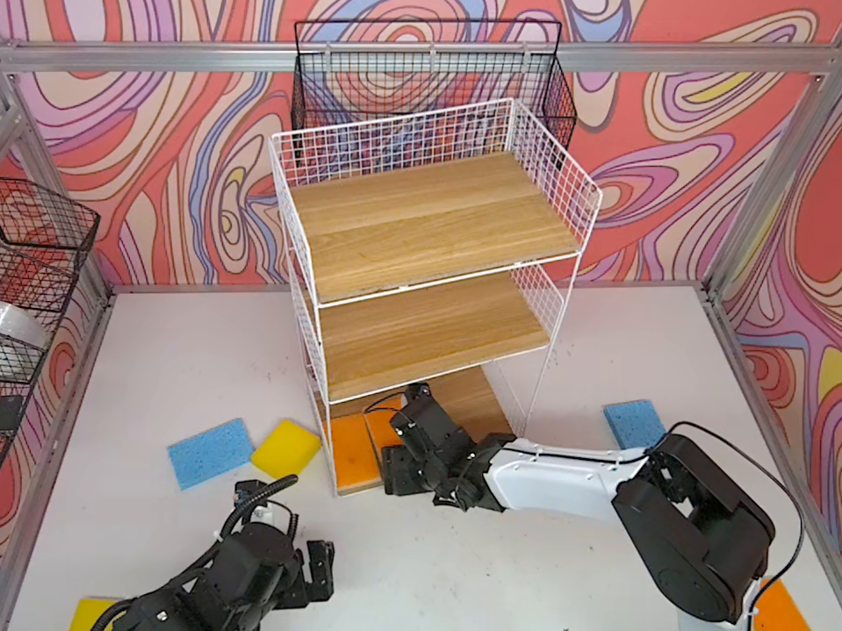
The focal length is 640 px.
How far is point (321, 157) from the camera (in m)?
0.762
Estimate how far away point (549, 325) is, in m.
0.816
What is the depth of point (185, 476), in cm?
96.6
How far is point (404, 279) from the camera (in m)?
0.668
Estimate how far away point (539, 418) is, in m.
1.041
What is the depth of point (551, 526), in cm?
92.6
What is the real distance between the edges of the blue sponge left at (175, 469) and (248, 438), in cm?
11.6
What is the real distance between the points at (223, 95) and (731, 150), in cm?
83.7
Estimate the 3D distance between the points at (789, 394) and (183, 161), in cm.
108.0
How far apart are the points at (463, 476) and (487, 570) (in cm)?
24.6
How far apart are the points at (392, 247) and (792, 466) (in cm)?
80.4
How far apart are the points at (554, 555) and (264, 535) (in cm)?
46.7
